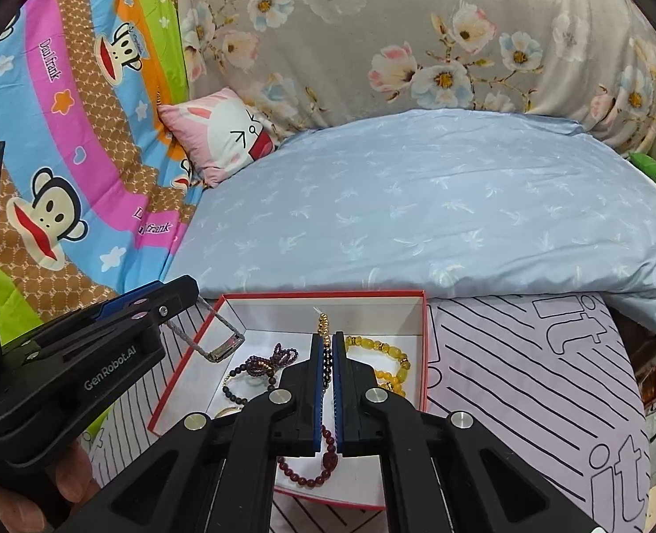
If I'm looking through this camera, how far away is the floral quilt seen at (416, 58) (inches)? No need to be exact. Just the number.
27
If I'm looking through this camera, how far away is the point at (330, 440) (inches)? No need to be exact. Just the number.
8
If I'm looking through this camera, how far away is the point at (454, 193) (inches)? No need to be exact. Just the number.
16
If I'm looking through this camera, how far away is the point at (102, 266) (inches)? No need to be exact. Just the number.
16
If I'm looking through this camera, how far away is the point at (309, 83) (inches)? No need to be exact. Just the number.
33
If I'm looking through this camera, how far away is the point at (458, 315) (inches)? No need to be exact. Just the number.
11
